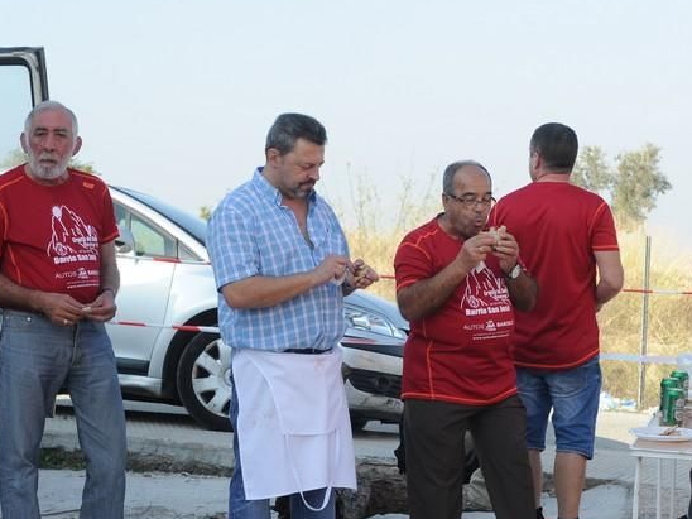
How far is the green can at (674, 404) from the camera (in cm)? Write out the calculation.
Endpoints: (675, 387), (670, 425)
True size ≈ 16.0 cm
Size in the image = √((675 − 670)² + (425 − 387)²) = 38 px
Focal length ≈ 1270 px
Distance from the camera = focal length × true size ÷ size in the image = 1270 × 16.0 ÷ 38 = 534.7 cm
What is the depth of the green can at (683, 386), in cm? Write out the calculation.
Endpoints: (684, 371), (683, 401)
True size ≈ 12.7 cm
Size in the image = √((684 − 683)² + (401 − 371)²) = 30 px
Distance from the camera = focal length × true size ÷ size in the image = 1270 × 12.7 ÷ 30 = 537.6 cm
